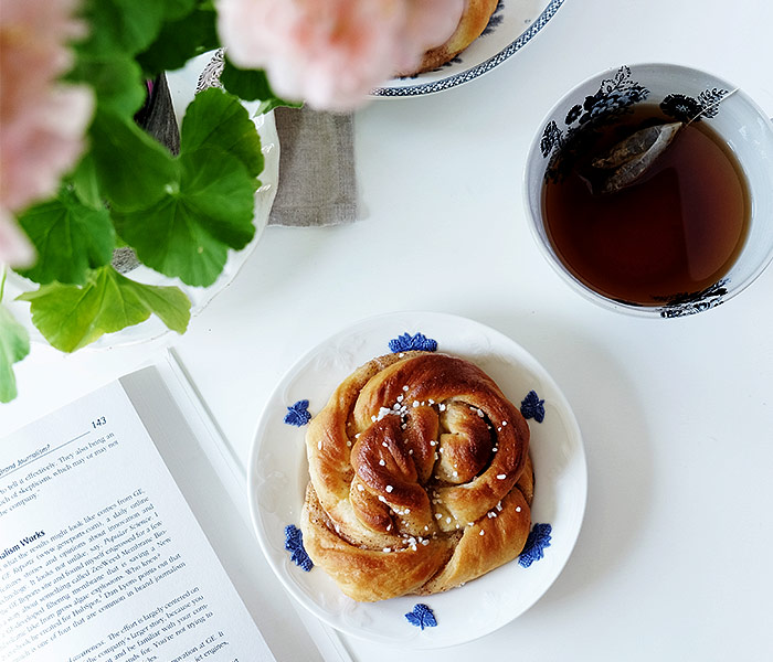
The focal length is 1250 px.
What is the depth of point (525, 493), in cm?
61.1
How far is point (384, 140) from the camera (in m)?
0.648
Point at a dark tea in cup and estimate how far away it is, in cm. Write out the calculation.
Pixel: (648, 212)
Opposite edges: (547, 232), (748, 192)
Apparent size = sqrt((748 - 547)^2 + (232 - 192)^2) = 205 px
Actual size: about 9.8 cm
Depth = focal length * actual size / apparent size = 1250 * 9.8 / 205 = 59.8 cm
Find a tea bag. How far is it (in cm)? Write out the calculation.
Pixel: (634, 156)
Opposite edges: (600, 188), (680, 121)
Apparent size = sqrt((680 - 600)^2 + (188 - 121)^2) = 104 px
Actual size: about 4.9 cm
Depth = focal length * actual size / apparent size = 1250 * 4.9 / 104 = 58.9 cm
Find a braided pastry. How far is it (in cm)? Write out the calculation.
Pixel: (416, 478)
Opposite edges: (363, 599), (465, 361)
Apparent size = sqrt((465 - 363)^2 + (599 - 361)^2) = 259 px
Actual size: about 12.3 cm
Depth = focal length * actual size / apparent size = 1250 * 12.3 / 259 = 59.4 cm
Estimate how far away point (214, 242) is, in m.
0.456
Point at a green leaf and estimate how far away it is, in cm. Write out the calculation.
Pixel: (102, 308)
Opposite edges: (31, 312), (188, 301)
Apparent size = sqrt((188 - 31)^2 + (312 - 301)^2) = 157 px
Actual size: about 6.1 cm
Depth = focal length * actual size / apparent size = 1250 * 6.1 / 157 = 48.6 cm
